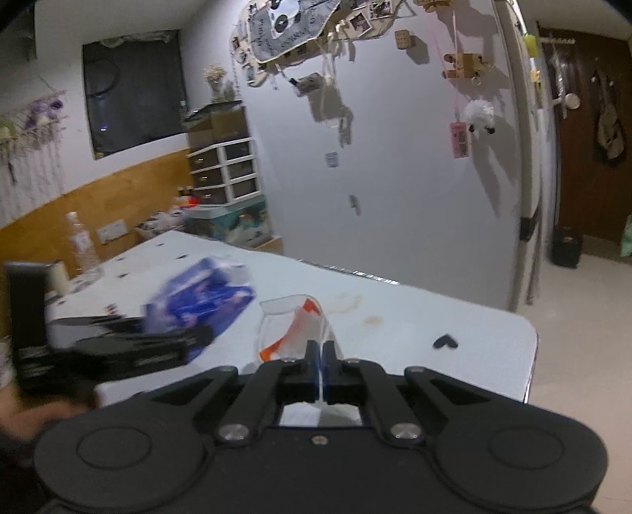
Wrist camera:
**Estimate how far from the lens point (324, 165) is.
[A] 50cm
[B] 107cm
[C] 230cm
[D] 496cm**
B

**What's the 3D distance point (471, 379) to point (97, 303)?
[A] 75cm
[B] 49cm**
A

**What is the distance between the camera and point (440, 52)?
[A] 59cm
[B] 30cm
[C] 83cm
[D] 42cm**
A

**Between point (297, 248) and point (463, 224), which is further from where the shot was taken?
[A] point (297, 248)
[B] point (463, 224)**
A

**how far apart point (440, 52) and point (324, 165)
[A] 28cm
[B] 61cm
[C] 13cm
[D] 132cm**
B

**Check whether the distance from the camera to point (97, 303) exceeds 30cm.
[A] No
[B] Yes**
B

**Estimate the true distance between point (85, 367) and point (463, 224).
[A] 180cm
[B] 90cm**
B

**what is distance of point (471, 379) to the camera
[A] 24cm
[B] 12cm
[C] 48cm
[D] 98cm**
A

